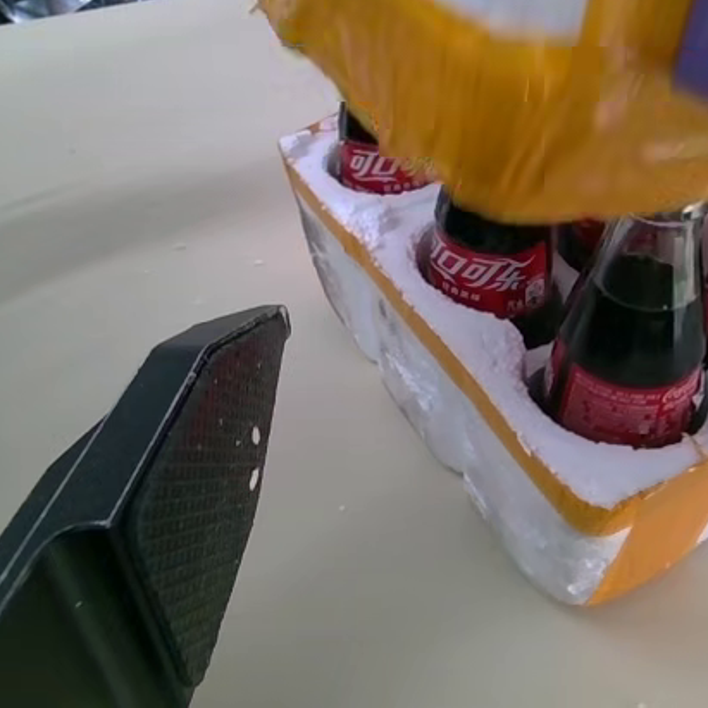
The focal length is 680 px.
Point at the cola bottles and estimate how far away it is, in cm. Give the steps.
Position in the image: (629, 348)
Opposite edges: (562, 324), (703, 324)
Size in the image = 703 - 562 = 141 px
Real size ≈ 4.3 cm
Distance from the camera = focal length * real size / size in the image = 680 * 4.3 / 141 = 20.7 cm
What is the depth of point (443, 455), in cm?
29.7
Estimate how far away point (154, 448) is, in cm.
6.4
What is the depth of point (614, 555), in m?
0.217
